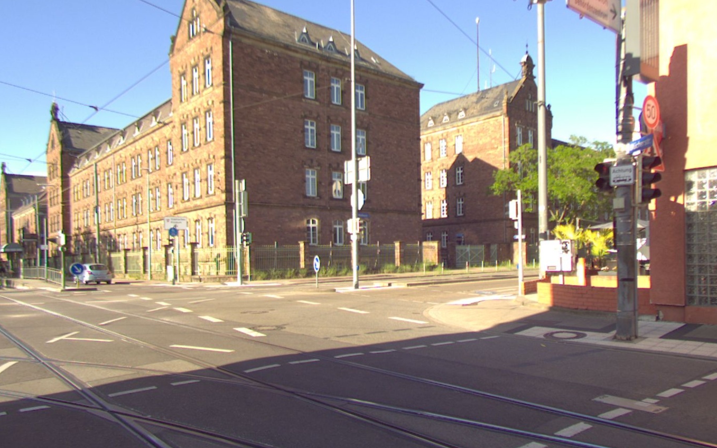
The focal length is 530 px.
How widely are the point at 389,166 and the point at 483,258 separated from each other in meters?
15.9

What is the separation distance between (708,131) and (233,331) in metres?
10.1

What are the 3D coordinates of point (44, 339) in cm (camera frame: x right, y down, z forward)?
(-613, 220, 1052)

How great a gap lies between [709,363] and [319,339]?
20.7 ft

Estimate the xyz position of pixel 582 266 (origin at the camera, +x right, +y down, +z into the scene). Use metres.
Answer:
(7.35, 1.34, 16.96)

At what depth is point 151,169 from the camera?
52278 millimetres

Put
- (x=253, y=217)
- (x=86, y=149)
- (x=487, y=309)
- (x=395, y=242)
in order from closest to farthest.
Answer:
(x=487, y=309)
(x=253, y=217)
(x=395, y=242)
(x=86, y=149)

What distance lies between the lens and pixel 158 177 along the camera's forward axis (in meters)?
50.7

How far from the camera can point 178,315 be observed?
14.8m

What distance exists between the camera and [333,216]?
1700 inches

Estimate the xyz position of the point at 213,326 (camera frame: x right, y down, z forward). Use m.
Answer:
(-3.25, 2.26, 11.91)

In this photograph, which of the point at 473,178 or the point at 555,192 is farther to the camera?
the point at 473,178

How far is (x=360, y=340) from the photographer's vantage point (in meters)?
9.52

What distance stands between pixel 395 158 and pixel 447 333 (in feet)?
125

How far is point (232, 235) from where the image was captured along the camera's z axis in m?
37.5

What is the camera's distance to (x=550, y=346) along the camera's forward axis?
8922mm

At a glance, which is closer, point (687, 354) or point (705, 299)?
point (687, 354)

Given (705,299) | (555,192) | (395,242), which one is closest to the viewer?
(705,299)

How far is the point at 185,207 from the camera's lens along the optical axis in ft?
139

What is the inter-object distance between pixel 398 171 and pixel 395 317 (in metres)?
35.5

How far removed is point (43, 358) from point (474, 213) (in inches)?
2277

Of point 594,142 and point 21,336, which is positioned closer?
point 21,336

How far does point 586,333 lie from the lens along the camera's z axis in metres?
9.83
